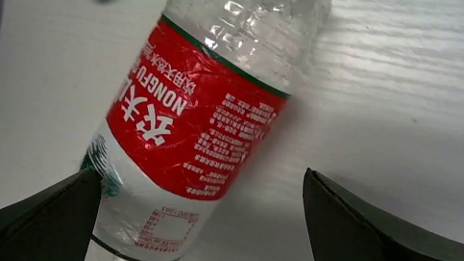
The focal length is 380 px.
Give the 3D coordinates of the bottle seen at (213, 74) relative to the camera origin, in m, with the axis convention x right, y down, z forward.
(-0.001, -0.021, 0.126)
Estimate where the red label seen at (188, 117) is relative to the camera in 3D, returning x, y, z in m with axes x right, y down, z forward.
(-0.010, -0.007, 0.130)
